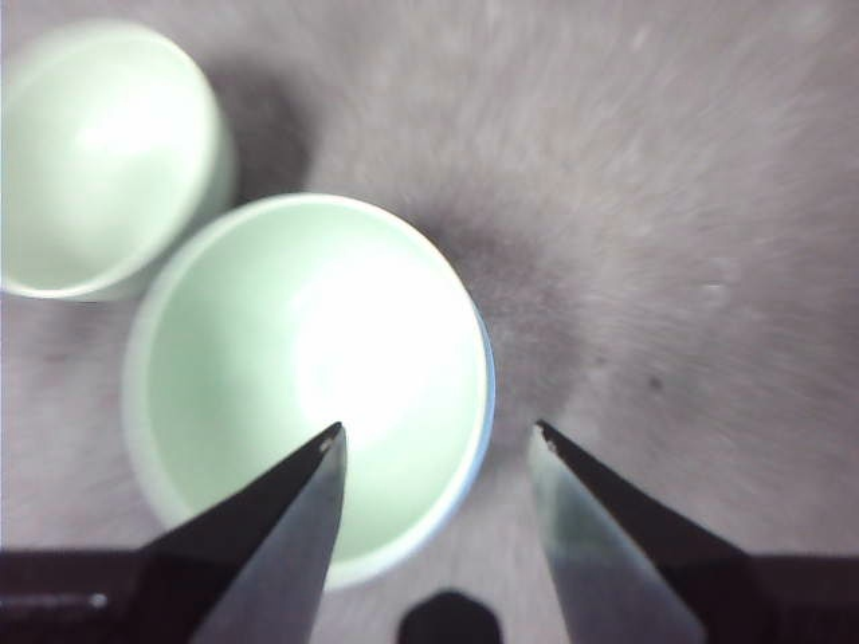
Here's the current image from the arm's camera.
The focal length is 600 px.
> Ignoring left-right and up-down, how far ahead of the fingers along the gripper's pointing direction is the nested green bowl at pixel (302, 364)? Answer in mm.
130
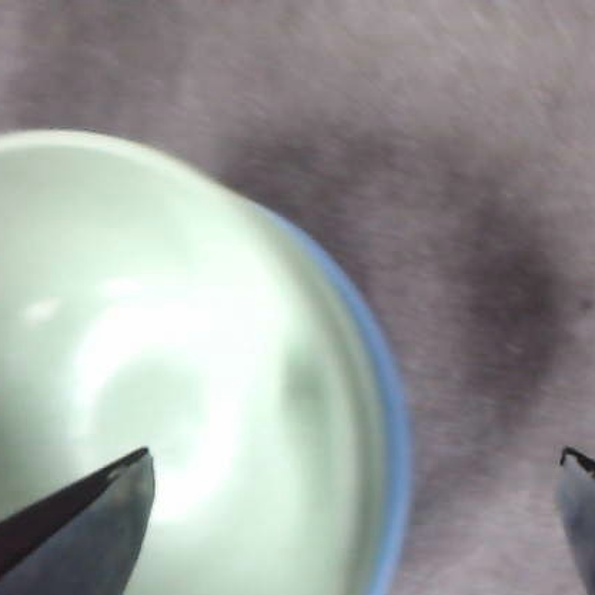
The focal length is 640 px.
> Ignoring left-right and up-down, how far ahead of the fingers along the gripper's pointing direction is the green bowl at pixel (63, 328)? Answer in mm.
60
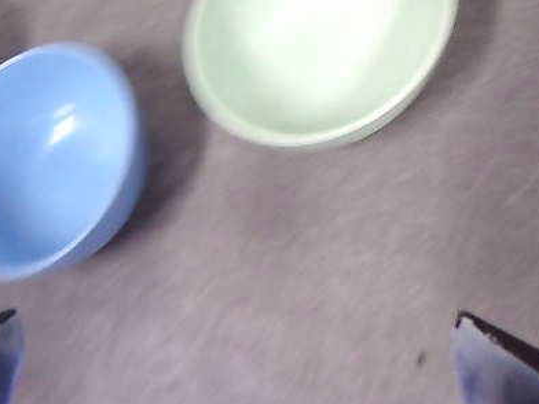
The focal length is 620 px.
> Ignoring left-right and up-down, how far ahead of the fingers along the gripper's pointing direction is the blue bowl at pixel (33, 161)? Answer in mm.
278
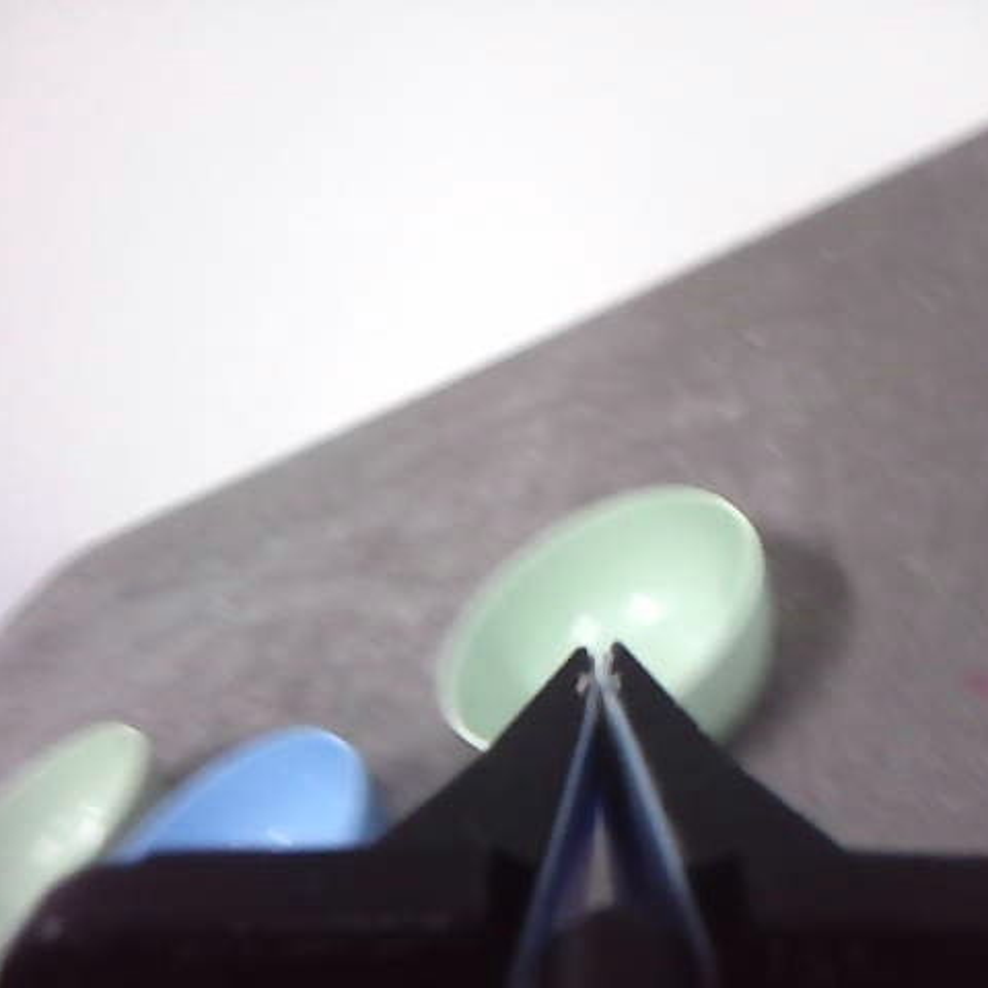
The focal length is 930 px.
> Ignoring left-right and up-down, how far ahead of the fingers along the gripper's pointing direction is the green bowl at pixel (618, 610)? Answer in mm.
255
